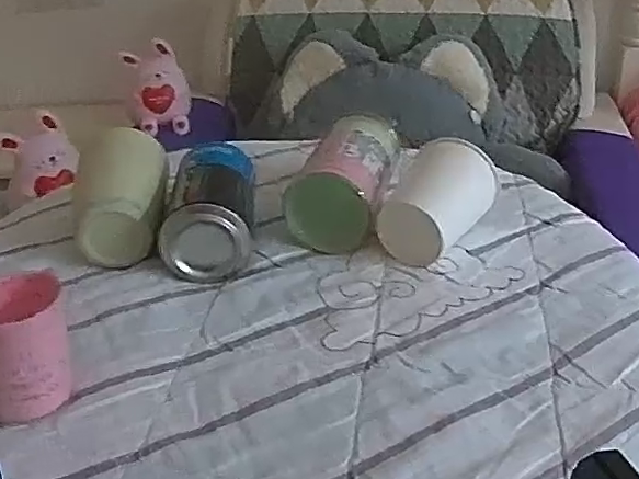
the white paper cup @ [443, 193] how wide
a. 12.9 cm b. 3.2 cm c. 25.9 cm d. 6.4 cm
d. 6.4 cm
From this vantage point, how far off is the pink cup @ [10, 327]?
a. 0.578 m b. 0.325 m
b. 0.325 m
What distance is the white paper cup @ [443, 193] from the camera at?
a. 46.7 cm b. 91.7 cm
a. 46.7 cm
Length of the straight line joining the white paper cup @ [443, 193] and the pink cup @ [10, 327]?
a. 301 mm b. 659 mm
a. 301 mm
